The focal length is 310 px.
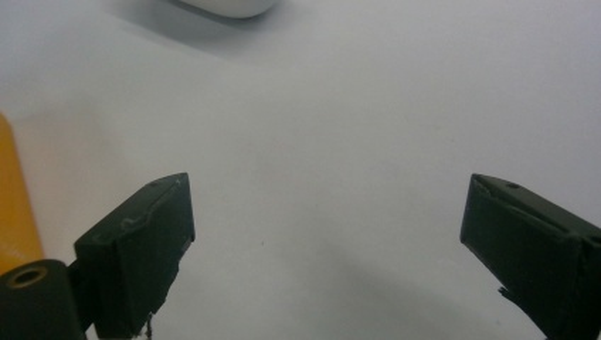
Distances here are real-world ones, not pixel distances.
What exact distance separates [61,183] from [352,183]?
0.15 meters

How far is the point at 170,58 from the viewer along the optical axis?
0.695 feet

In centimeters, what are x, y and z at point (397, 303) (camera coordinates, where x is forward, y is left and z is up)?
(13.0, -4.1, -5.7)

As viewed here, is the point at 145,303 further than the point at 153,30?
No

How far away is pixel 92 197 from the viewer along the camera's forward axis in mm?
154

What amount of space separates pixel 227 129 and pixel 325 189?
0.222 feet

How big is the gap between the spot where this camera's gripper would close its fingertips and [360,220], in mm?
47

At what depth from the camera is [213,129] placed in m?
0.18

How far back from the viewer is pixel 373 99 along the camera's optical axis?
7.67 inches

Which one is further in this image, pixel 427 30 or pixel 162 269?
pixel 427 30

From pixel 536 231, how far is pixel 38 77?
0.879ft

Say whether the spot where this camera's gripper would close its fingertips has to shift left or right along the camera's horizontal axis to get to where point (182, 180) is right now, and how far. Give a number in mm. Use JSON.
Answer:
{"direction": "left", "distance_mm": 43}

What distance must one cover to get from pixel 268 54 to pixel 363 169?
0.11 meters

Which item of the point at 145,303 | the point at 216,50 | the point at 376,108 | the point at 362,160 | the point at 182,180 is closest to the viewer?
the point at 145,303

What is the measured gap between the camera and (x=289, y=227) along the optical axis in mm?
148

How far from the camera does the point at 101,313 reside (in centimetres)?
6.1

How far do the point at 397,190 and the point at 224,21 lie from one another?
0.595 ft

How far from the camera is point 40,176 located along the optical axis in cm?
15.9

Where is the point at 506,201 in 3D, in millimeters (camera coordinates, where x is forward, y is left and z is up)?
(76, -51, -8)

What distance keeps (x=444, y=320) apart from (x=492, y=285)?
29 millimetres

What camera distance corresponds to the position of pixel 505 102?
0.20 m

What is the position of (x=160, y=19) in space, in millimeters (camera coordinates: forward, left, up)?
(236, 107, 116)

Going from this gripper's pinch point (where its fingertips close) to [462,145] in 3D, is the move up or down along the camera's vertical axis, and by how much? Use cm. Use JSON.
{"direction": "up", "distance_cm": 2.1}

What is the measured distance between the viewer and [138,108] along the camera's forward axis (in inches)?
7.35

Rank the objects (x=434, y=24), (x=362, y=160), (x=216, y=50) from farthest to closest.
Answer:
1. (x=434, y=24)
2. (x=216, y=50)
3. (x=362, y=160)

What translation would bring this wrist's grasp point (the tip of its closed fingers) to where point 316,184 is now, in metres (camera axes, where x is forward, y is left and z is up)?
(0.048, 0.000, -0.001)

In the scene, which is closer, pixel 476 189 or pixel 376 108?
pixel 476 189
